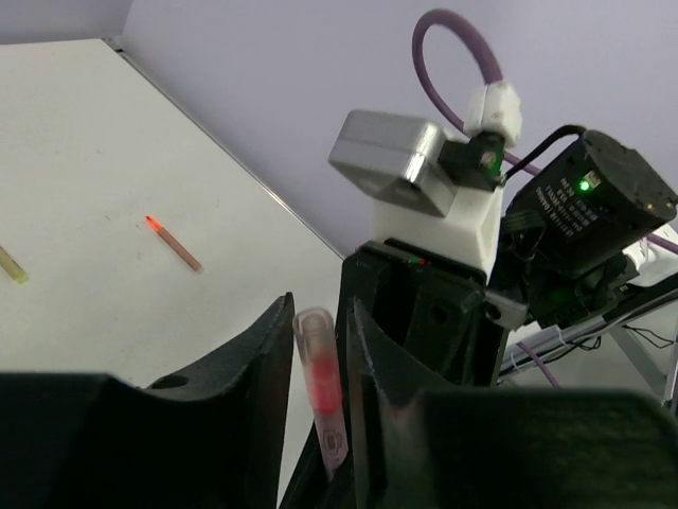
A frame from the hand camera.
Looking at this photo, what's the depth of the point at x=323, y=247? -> Around 0.792 meters
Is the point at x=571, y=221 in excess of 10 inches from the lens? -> No
